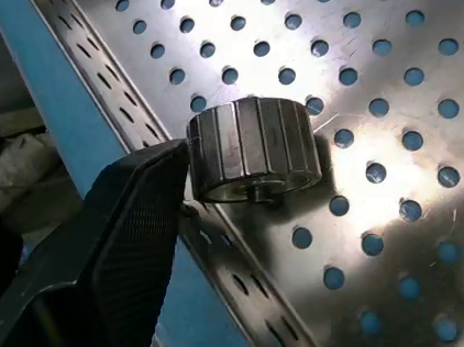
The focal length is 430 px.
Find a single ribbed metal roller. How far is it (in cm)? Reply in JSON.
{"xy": [255, 147], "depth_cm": 10.0}
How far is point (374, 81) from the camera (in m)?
0.131
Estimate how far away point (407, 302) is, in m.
0.107
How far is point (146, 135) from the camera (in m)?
0.130
